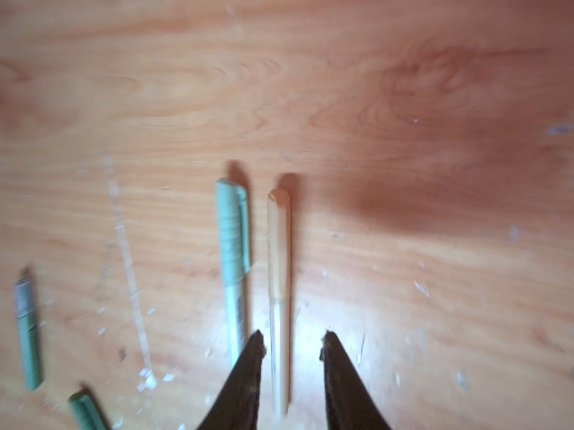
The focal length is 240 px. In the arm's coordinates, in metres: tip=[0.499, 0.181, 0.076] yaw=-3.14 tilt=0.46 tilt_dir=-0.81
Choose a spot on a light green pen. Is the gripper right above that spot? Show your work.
Light green pen: pixel (233, 242)
Spot straight below the gripper: (317, 287)
Error right in the picture ≈ -0.048 m
Error up in the picture ≈ 0.025 m
Picture right, in the arm's axes = (cos(yaw), sin(yaw)) = (cos(-3.14), sin(-3.14)) = (-1.000, -0.002)
Picture up, in the arm's axes = (-sin(yaw), cos(yaw)) = (0.002, -1.000)
Move = error right · picture right + error up · picture up = -0.048 · (-1.000, -0.002) + 0.025 · (0.002, -1.000) = (0.048, -0.025) m
Target = tip + move = (0.499, 0.181) + (0.048, -0.025) = (0.547, 0.156) m
Length of the move = √(0.048² + (-0.025)²) = 0.054 m
Lined up (within 0.02 m)? 0.054 ≥ 0.02, so no
